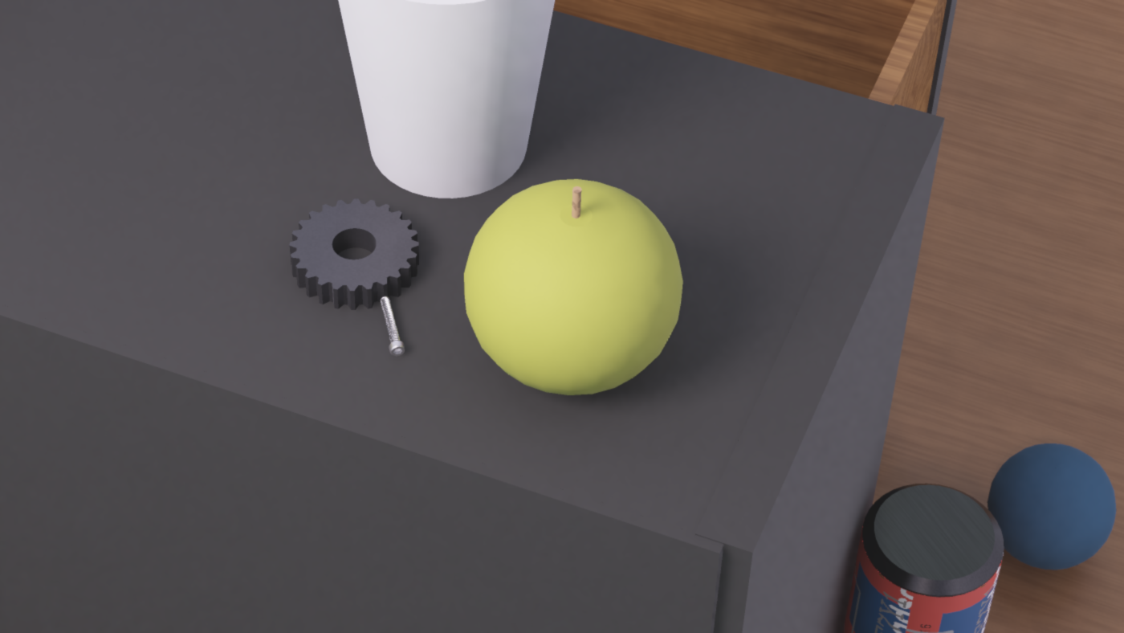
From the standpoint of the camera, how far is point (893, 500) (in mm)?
933

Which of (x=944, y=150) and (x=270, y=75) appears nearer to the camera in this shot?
(x=270, y=75)

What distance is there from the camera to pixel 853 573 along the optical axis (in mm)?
972

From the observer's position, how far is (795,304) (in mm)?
757

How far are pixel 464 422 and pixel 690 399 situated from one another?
67 millimetres

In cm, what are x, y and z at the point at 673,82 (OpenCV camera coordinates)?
(3.7, -7.8, 82.5)

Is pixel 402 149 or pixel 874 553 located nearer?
pixel 402 149

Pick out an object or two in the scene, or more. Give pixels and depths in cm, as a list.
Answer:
- bolt (392, 328): 74.1 cm
- gear (360, 274): 74.9 cm

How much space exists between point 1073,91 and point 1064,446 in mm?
293

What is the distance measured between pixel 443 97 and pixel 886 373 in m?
0.218

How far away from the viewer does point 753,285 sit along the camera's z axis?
76.2cm

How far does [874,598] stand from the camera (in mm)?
927

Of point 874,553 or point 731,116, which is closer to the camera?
point 731,116

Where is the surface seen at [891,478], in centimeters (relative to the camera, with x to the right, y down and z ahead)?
(14.8, 7.3, 111.3)

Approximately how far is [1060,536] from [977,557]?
5.56 inches

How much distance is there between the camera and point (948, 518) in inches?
36.51

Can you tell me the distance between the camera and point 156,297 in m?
0.752

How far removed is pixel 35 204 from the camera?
778mm
